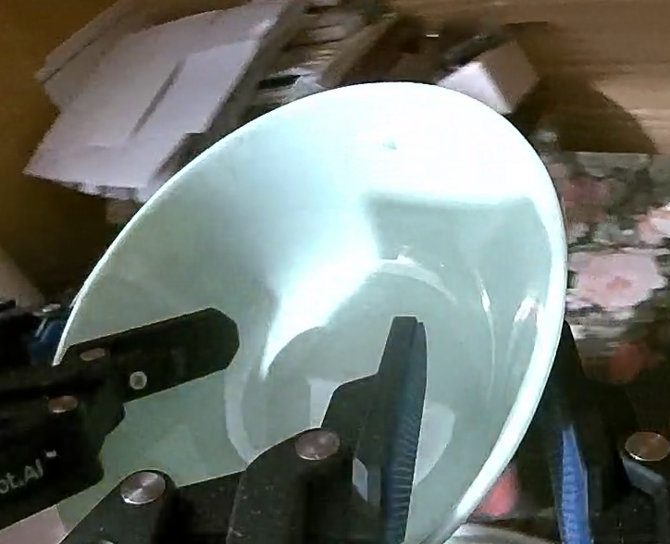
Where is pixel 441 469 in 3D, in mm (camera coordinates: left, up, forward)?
(-25, -51, 138)

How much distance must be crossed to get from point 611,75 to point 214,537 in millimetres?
336

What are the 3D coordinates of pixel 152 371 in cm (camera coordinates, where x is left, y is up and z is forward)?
(5.0, -2.7, 14.9)

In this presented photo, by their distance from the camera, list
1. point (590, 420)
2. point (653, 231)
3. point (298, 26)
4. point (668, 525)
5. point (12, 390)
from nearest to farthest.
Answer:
point (668, 525), point (590, 420), point (12, 390), point (653, 231), point (298, 26)

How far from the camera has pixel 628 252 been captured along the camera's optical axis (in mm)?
288

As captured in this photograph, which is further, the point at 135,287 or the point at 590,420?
the point at 135,287

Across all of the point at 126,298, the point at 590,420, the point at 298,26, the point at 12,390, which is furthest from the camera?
the point at 298,26

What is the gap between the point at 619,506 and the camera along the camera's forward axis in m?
0.067

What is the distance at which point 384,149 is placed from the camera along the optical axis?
0.514 ft

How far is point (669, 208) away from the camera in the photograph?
0.300 meters

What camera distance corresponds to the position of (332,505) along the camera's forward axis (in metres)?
0.076

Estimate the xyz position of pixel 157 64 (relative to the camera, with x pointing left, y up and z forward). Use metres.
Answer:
(0.124, 0.132, 0.353)

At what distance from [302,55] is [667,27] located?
215 millimetres

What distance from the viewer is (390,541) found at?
0.074 metres

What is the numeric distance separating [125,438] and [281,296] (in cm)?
6.8

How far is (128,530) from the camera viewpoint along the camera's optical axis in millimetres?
69

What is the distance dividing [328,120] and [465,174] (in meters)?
0.047

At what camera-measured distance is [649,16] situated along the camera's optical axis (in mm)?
263

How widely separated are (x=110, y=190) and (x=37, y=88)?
174 millimetres

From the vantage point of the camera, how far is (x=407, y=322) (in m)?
0.115

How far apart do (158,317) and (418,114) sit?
4.04 inches

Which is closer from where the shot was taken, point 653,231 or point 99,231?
point 653,231

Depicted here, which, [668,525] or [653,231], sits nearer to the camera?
[668,525]
